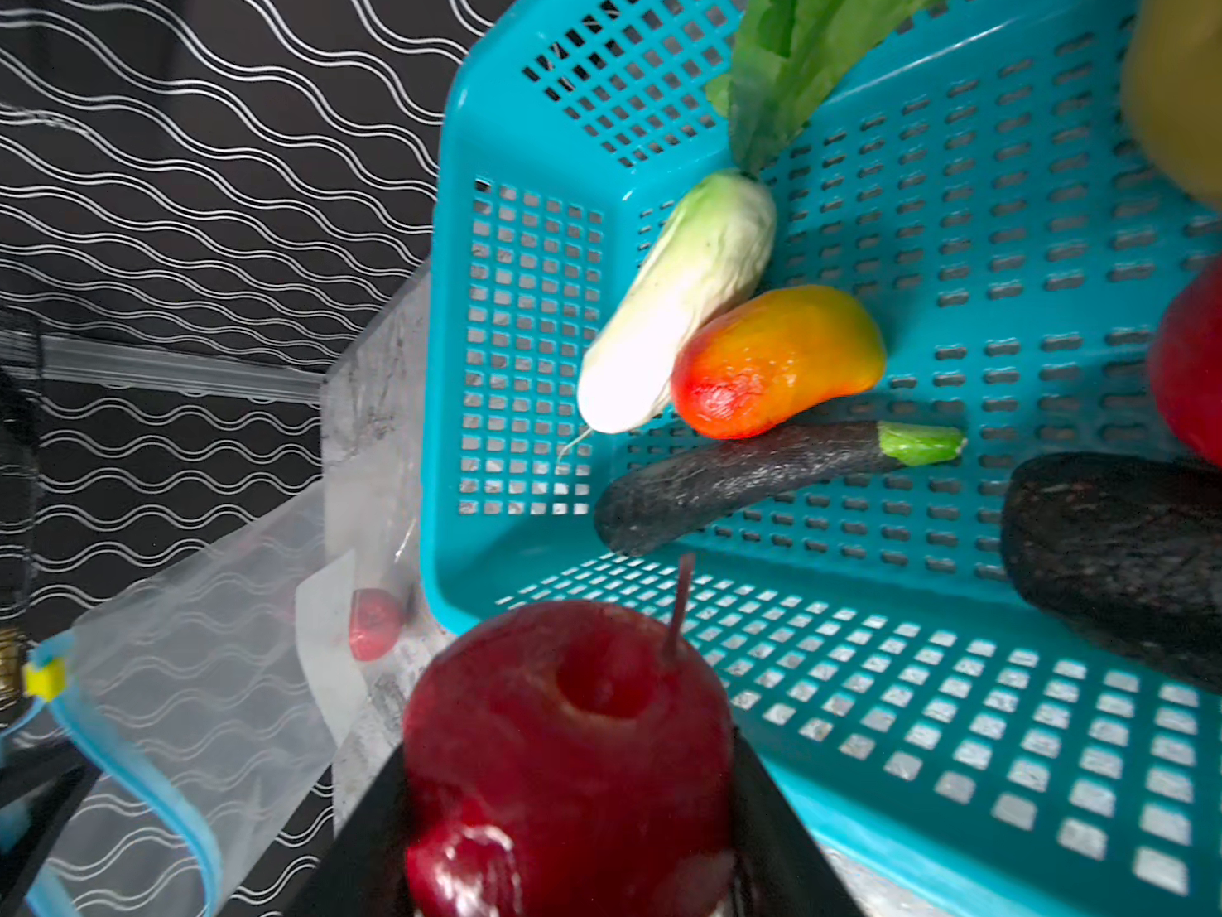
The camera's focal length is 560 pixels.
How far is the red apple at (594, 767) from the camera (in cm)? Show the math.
Physical size ~ 4.7 cm
Opposite edges: (407, 777), (734, 761)
Size in the image = sqrt((734 - 407)**2 + (777 - 761)**2) = 327 px
Distance = focal length * physical size / size in the image = 560 * 4.7 / 327 = 8.0 cm
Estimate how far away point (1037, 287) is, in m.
0.184
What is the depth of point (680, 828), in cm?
7.4
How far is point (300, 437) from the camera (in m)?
0.801
